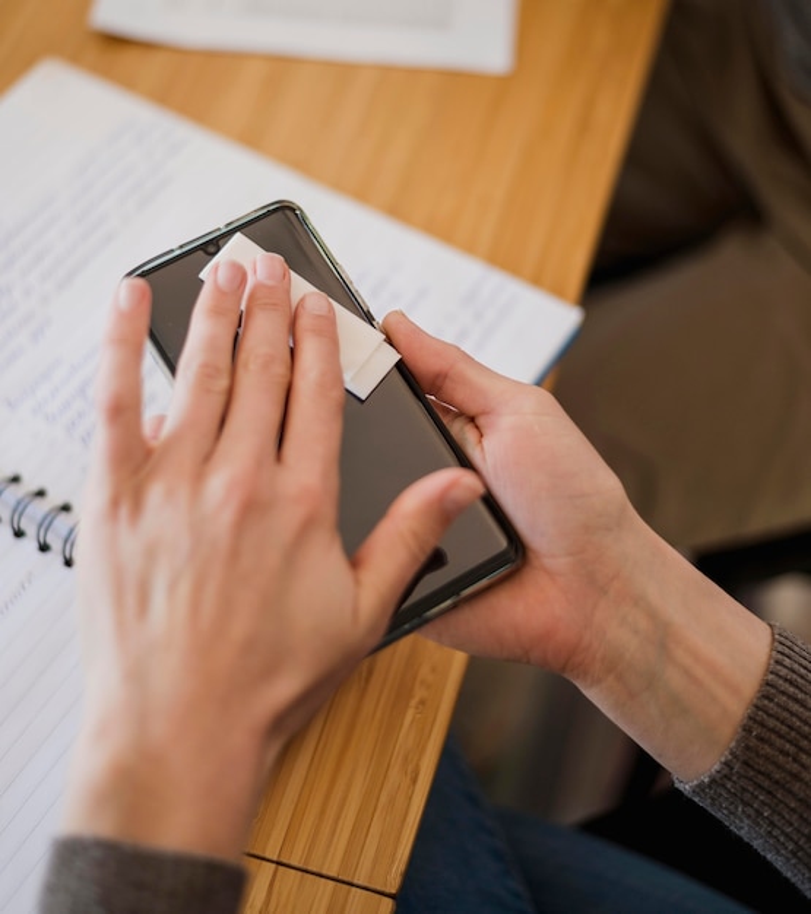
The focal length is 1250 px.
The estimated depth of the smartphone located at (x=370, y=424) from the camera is forty-two centimetres.
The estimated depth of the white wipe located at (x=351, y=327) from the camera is forty-two centimetres.
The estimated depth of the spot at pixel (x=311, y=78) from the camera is fifty-six centimetres.
